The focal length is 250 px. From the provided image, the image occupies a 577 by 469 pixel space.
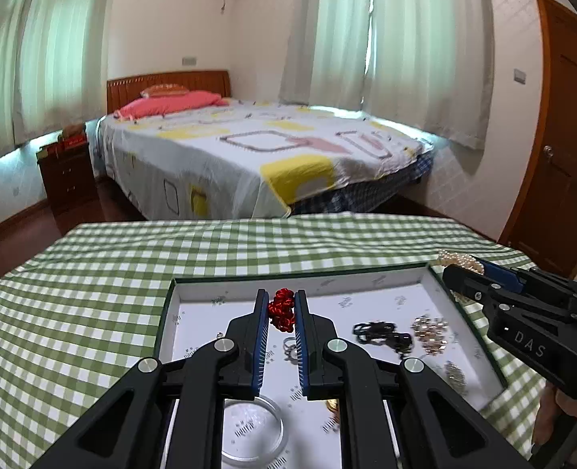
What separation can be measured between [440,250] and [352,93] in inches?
61.36

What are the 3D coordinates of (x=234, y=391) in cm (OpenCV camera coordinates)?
(-1.5, 4.5, 6.0)

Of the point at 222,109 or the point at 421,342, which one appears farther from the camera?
the point at 222,109

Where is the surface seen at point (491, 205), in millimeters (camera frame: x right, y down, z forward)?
(1364, -199, 1236)

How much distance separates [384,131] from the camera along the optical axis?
1268mm

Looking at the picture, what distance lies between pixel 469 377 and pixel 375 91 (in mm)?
1738

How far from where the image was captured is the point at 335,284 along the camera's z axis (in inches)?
11.44

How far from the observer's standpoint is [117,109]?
1.57 m

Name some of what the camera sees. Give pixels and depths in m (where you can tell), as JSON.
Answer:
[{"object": "dark nightstand", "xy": [67, 175]}, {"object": "wooden door", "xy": [563, 158]}, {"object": "ring", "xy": [291, 345]}, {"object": "pale bangle", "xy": [254, 434]}, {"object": "rose-gold brooch", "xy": [428, 333], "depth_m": 0.234}, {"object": "bed", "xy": [266, 154], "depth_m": 0.546}]

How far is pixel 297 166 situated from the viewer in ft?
1.67

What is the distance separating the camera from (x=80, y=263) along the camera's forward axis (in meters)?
0.29

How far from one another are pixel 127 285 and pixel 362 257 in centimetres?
32.8

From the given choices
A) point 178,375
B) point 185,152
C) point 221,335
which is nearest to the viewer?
point 178,375

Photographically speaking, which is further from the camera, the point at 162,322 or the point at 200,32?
the point at 200,32

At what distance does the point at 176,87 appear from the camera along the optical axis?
1678 millimetres

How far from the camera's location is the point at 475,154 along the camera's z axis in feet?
3.94

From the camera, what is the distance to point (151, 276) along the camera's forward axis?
29.2 centimetres

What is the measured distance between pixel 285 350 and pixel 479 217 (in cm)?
173.6
